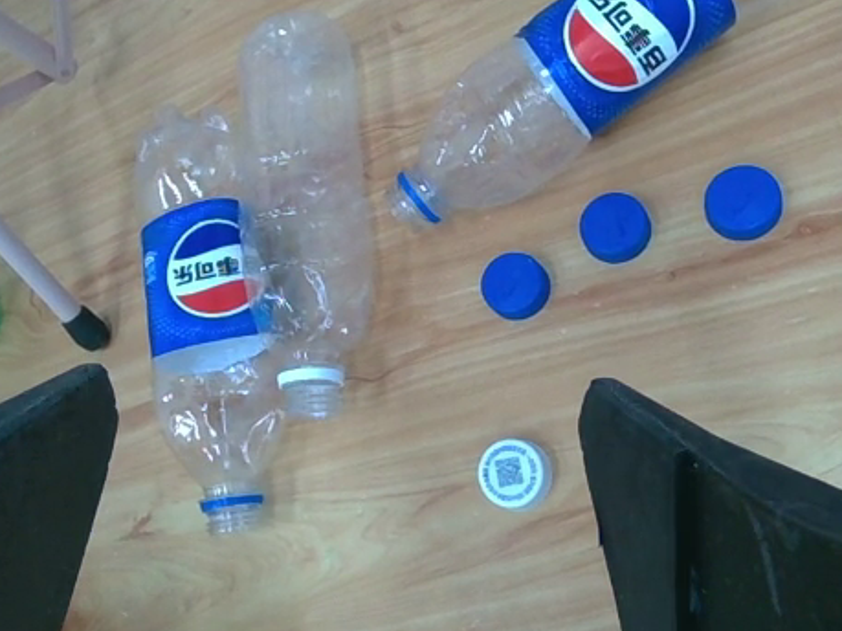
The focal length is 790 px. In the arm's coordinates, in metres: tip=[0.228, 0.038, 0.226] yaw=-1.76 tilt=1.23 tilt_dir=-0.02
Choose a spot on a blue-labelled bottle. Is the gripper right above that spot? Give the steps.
Blue-labelled bottle: pixel (613, 26)
Spot straight below the gripper: (588, 476)
Offset right in the picture ≈ 0.039 m
Offset up in the picture ≈ 0.175 m
Picture right, in the arm's axes = (cos(yaw), sin(yaw)) = (cos(-1.76), sin(-1.76)) = (-0.188, -0.982)
Picture up, in the arm's axes = (-sin(yaw), cos(yaw)) = (0.982, -0.188)
Move = offset right * picture right + offset up * picture up = 0.039 * (-0.188, -0.982) + 0.175 * (0.982, -0.188) = (0.165, -0.071) m
Goal = tip + move = (0.228, 0.038) + (0.165, -0.071) = (0.393, -0.033) m
Length of the move = sqrt(0.165^2 + (-0.071)^2) = 0.180 m
Lined up (within 0.02 m)? 0.180 >= 0.02, so no
